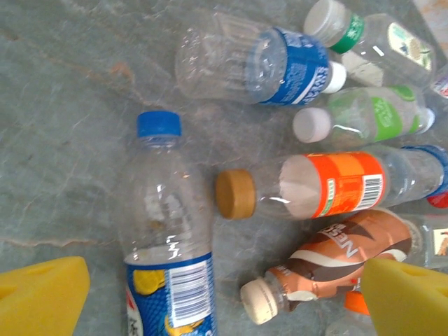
> If the orange-labelled bottle at (329, 185) and the blue label at (157, 299) were accidentally swapped, on which side of the blue label at (157, 299) would the orange-labelled bottle at (329, 185) then be, right or left?
left
> From the camera's view, does the brown-sleeved bottle at (329, 269) add to the count of things on the gripper's right side?
yes
> From the camera's view, can you rule out the blue label at (157, 299) being to the left of the orange-labelled bottle at (329, 185)?
no
> If each object's y is its pixel distance from the top edge of the image, which is nearer zero, the orange-labelled bottle at (329, 185) or the blue label at (157, 299)?
the orange-labelled bottle
> Viewing the camera frame through a mirror by mistake, on which side of the gripper would the brown-sleeved bottle at (329, 269) seem to be, left or right?
left
